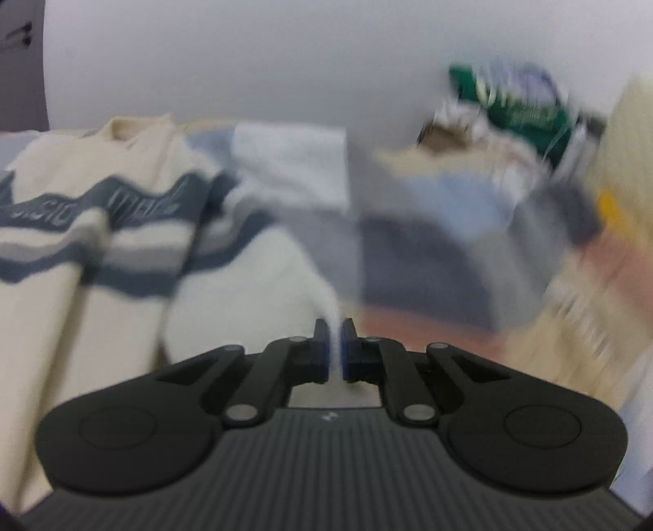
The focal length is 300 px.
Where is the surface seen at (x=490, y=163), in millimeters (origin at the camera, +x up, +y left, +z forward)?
(239, -390, 661)

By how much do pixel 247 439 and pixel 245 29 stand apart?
1132mm

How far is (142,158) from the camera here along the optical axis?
382mm

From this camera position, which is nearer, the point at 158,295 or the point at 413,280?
the point at 158,295

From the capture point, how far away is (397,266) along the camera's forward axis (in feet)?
1.200

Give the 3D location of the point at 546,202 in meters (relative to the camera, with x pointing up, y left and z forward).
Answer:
(0.103, -0.382, 0.446)

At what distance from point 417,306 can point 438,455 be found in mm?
294

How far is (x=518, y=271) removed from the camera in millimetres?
400

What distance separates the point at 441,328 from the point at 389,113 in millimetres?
960

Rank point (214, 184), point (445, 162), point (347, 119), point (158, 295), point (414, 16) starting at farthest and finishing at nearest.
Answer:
1. point (347, 119)
2. point (414, 16)
3. point (445, 162)
4. point (214, 184)
5. point (158, 295)

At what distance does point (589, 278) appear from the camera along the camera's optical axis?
1.139 feet

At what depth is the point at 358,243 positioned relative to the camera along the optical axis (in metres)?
0.385

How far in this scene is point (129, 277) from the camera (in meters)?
0.253

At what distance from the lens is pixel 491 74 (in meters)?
0.788

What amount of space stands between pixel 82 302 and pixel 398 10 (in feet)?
3.741

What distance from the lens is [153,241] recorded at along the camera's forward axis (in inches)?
11.23

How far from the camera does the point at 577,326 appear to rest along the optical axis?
31.4cm

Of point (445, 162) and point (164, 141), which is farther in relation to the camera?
point (445, 162)

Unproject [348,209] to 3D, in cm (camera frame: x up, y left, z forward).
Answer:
(7.1, -2.0, 42.8)

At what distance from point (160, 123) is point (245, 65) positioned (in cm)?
64.0

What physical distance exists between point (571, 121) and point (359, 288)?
1.065 m

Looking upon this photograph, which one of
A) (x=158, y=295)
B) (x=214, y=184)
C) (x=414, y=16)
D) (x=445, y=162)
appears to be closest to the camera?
(x=158, y=295)

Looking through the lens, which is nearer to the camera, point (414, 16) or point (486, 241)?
point (486, 241)
